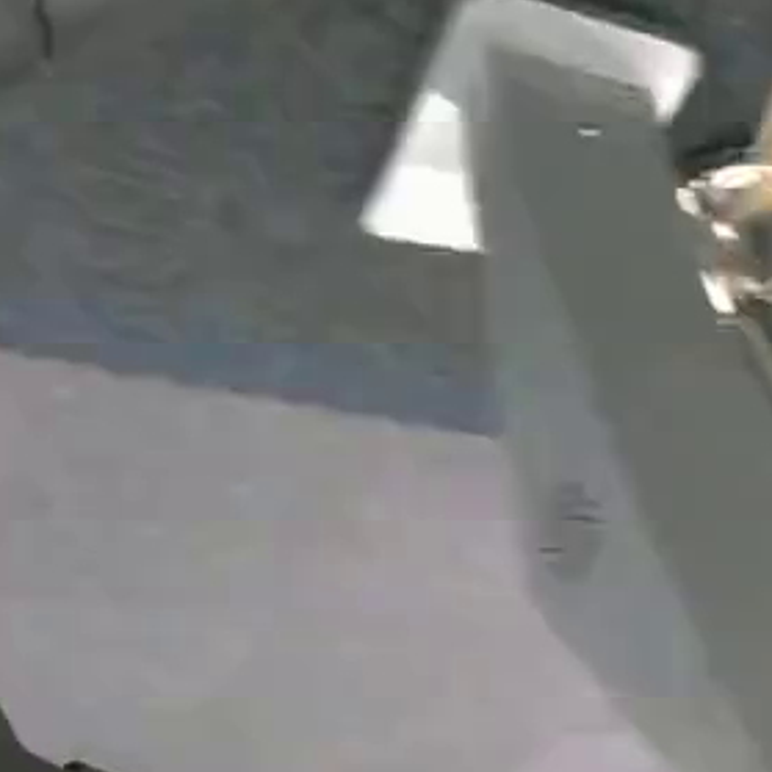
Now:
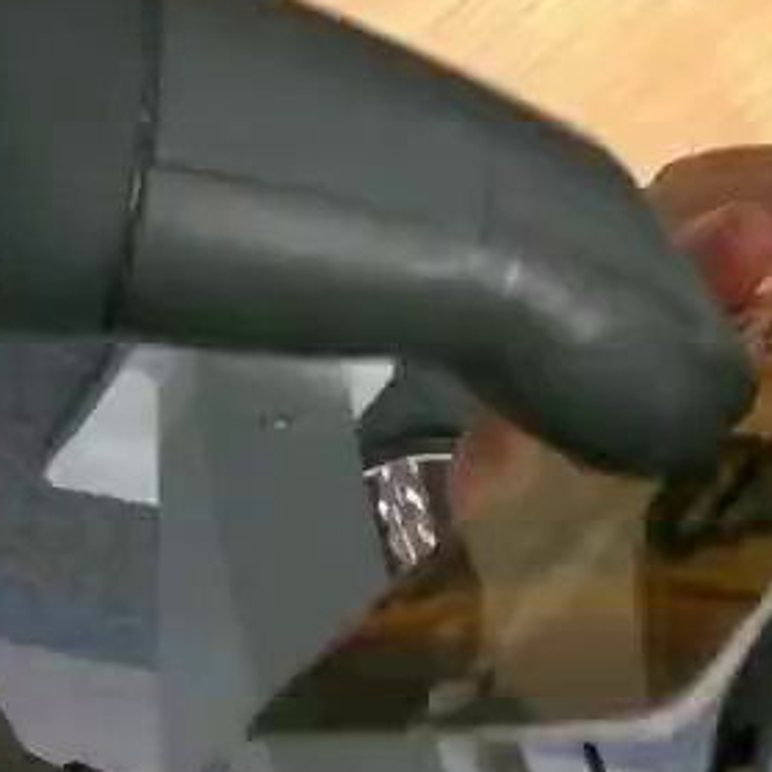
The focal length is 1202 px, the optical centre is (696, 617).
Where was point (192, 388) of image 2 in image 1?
[497, 101]
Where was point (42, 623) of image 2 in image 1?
[375, 391]
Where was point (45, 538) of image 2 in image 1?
[370, 296]
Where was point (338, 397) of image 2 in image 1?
[642, 102]
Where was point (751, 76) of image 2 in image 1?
out of view
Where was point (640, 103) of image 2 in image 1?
out of view
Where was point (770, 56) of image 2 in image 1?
out of view
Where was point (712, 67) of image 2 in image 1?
out of view
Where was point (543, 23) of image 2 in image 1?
out of view
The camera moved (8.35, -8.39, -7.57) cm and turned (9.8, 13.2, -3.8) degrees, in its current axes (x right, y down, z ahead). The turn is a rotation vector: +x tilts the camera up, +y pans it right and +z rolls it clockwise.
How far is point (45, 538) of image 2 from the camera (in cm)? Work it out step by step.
In image 1: (370, 296)
Lens distortion: small
Without the rotation = (370, 296) rotated by (-9.8, -13.2, 3.8) degrees = (81, 459)
Parallax in y = 459 - 538 = -79 px
Pixels from centre = 459 - 617 = -158 px
Depth = (focal length · move down - pixels from centre · move ahead) / parallax = (1202 · (-8.39) - (-158) · (-7.57)) / (-79) = (-10084.78 - 1196.06) / (-79) = -11280.84 / (-79) = 142.8 cm
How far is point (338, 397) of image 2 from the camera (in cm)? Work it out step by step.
In image 1: (642, 102)
Lens distortion: small
Without the rotation = (642, 102) rotated by (-9.8, -13.2, 3.8) degrees = (395, 307)
Parallax in y = 307 - 397 = -90 px
Pixels from centre = 307 - 617 = -310 px
Depth = (focal length · move down - pixels from centre · move ahead) / parallax = (1202 · (-8.39) - (-310) · (-7.57)) / (-90) = (-10084.78 - 2346.7) / (-90) = -12431.48 / (-90) = 138.1 cm
